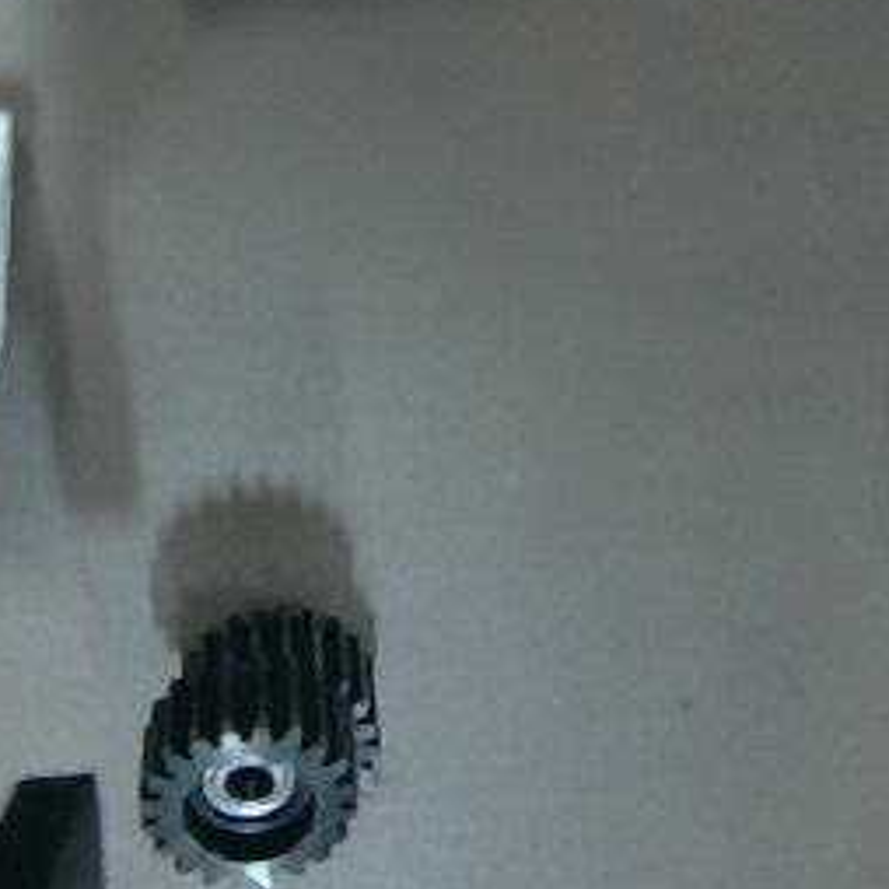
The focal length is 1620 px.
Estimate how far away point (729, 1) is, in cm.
15.4
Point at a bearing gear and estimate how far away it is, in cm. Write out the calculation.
Position in the image: (260, 743)
Endpoints: (251, 879), (270, 614)
Size in pixels = √((270 - 251)² + (879 - 614)²) = 266 px
Physical size ≈ 2.7 cm
Depth = focal length · physical size / size in pixels = 1620 · 2.7 / 266 = 16.4 cm
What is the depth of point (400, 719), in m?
0.186
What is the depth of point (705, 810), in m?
0.196
